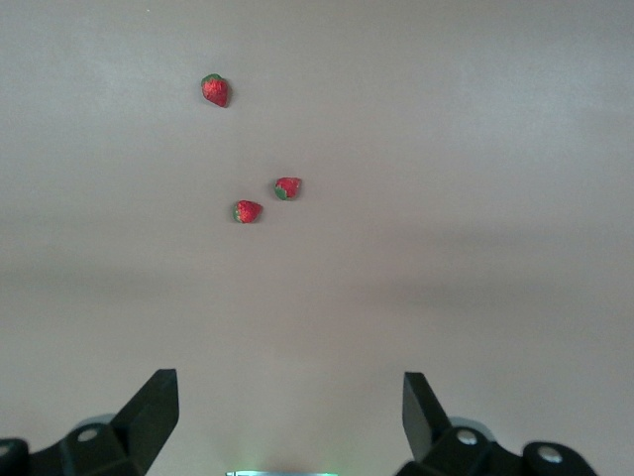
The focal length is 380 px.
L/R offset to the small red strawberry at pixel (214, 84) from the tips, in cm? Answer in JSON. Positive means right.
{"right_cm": -11.8}
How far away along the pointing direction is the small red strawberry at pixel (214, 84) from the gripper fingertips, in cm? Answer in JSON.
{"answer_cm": 34.3}
